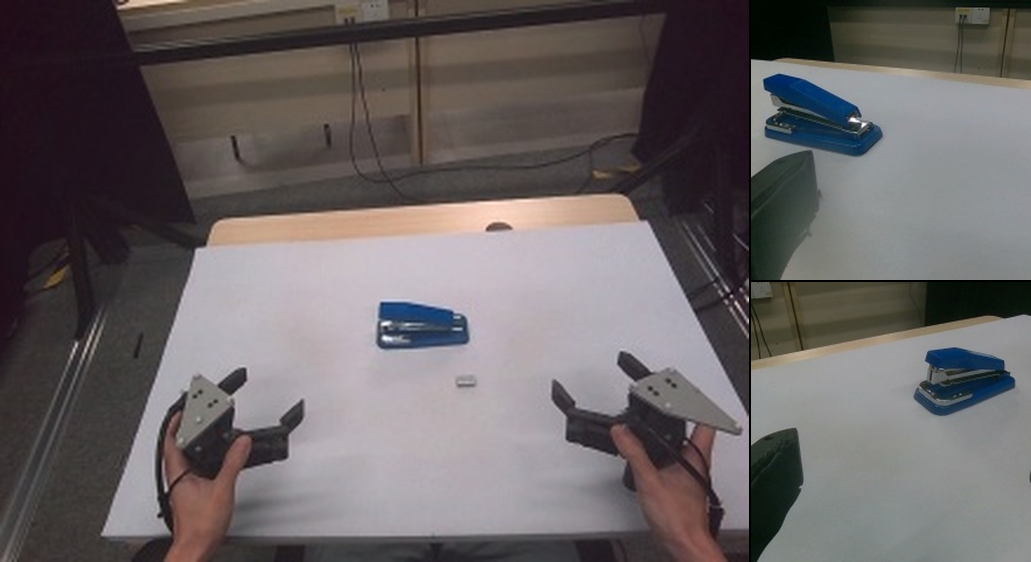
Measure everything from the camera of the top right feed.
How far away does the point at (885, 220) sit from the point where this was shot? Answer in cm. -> 20.0 centimeters
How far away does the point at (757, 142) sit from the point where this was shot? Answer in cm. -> 31.5 centimeters
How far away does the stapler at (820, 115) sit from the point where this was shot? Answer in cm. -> 28.8 centimeters
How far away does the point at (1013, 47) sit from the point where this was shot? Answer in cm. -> 133.0 centimeters
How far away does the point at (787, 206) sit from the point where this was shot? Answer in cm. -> 7.5 centimeters
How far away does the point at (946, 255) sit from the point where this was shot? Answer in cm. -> 16.9 centimeters
